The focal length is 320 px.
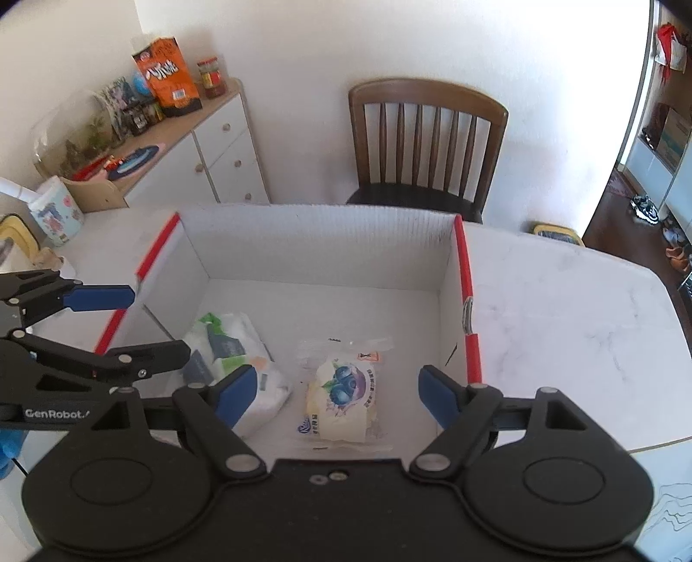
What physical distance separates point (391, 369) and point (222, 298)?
209mm

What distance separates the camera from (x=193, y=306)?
1.137ft

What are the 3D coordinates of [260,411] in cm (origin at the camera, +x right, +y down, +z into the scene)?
(-6.8, 9.9, 25.9)

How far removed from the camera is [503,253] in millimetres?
367

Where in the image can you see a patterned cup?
[54, 212]

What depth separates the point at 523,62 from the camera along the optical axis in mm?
621

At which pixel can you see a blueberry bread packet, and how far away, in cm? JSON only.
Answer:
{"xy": [341, 402], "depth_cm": 23.1}

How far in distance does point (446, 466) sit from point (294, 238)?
0.276 m

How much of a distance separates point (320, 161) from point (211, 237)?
85.7 centimetres

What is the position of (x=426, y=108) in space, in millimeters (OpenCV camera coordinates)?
(255, -552, 809)

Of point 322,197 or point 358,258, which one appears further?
point 322,197

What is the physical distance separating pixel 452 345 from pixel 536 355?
0.413ft

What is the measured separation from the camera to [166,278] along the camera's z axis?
0.289 meters

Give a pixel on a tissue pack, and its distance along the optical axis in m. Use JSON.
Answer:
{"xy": [233, 346], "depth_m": 0.269}

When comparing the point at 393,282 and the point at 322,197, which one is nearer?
the point at 393,282

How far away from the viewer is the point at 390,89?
0.767 meters

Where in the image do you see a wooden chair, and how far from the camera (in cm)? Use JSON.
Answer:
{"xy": [430, 91], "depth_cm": 74.4}

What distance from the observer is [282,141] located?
1024mm

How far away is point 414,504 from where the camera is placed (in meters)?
0.046

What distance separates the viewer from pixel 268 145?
104.5 cm

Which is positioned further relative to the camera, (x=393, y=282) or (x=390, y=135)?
(x=390, y=135)

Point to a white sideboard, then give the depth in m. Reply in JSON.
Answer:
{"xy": [190, 146], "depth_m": 0.700}
